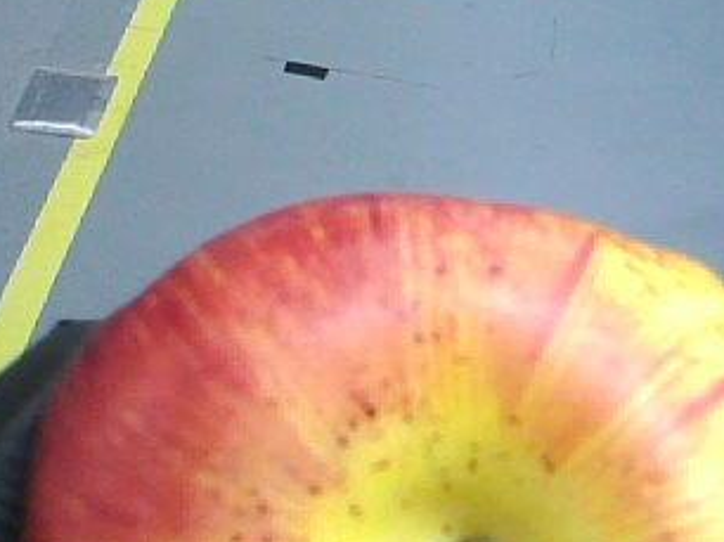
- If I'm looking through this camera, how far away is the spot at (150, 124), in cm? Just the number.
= 163.2
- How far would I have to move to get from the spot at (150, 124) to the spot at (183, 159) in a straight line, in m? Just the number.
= 0.084
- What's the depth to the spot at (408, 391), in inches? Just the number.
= 3.8
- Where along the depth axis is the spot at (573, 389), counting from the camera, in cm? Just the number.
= 9.7
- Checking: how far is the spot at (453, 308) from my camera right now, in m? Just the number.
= 0.099
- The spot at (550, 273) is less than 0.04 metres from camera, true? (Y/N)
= N
